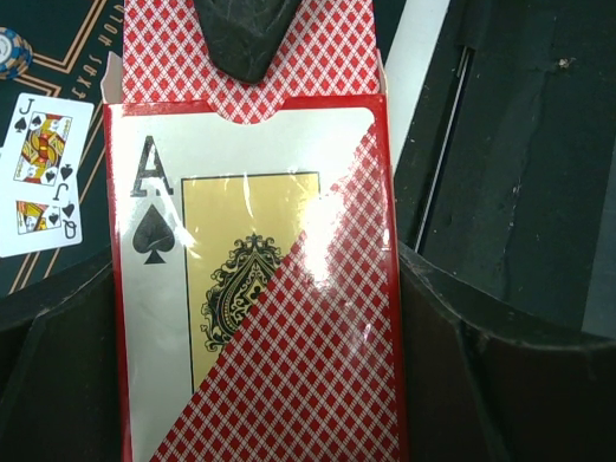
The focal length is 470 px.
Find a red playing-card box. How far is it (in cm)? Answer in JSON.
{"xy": [303, 384], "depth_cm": 10.1}
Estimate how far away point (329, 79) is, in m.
0.109
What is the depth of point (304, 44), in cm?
11.2
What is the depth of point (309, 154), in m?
0.106
